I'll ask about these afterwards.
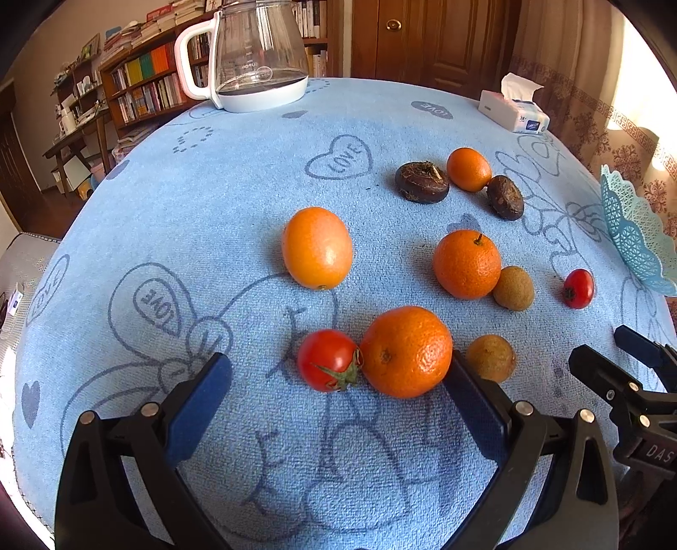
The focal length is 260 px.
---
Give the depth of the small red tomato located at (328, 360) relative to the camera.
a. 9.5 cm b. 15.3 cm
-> a
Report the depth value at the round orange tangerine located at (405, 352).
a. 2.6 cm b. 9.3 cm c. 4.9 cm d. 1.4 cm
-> b
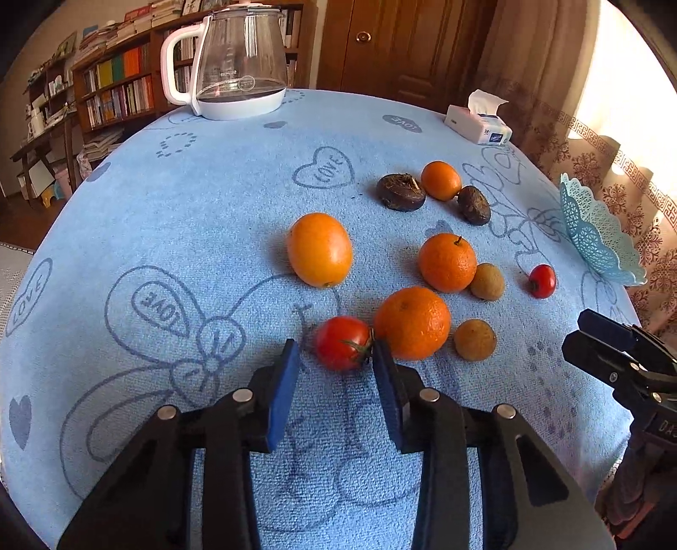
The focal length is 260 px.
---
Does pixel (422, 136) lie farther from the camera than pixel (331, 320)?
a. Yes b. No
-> a
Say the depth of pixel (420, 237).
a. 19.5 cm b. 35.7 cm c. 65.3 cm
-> a
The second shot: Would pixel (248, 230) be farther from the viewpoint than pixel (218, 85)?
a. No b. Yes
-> a
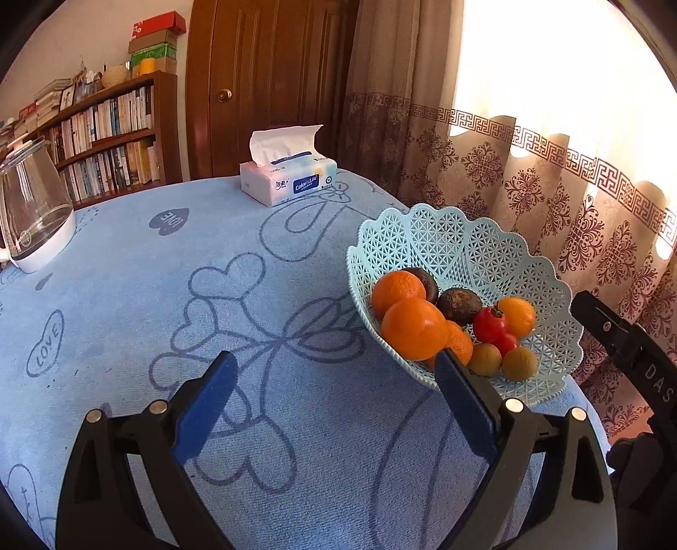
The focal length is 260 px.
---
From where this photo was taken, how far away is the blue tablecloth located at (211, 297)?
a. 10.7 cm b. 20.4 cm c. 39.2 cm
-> b
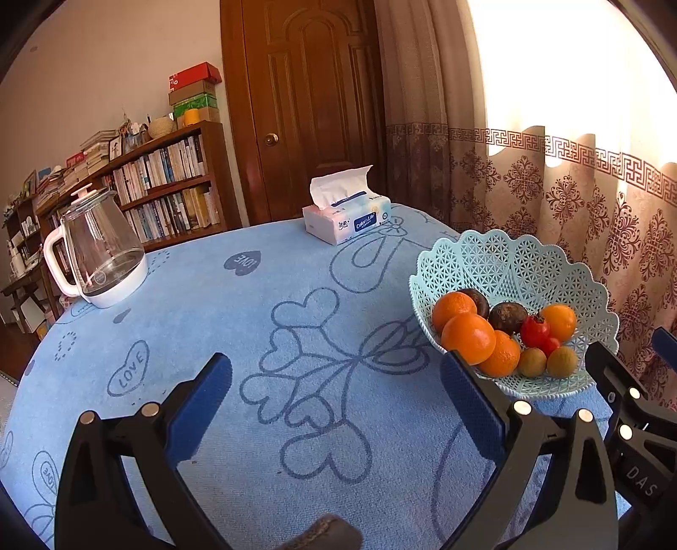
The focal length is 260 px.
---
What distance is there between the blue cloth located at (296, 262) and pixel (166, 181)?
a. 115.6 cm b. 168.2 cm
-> a
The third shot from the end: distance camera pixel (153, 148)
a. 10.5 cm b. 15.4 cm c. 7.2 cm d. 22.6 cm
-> d
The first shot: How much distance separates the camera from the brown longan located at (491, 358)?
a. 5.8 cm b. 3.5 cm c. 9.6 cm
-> c
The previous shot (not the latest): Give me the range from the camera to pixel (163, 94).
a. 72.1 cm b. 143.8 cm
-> a
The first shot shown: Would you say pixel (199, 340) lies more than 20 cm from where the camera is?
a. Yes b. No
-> b
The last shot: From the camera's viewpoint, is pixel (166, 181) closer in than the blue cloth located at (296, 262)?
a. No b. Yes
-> a
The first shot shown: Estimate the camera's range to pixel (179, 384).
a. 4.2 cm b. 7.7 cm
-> b
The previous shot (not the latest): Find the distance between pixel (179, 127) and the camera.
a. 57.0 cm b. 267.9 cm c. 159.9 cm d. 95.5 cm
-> d
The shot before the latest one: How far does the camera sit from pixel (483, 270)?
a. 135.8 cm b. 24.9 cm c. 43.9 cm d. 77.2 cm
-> b
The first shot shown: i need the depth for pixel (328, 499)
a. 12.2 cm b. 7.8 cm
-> b
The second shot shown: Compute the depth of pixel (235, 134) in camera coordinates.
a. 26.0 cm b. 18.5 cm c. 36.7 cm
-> a
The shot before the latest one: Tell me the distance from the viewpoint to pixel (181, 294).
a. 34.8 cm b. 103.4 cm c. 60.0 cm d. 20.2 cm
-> d
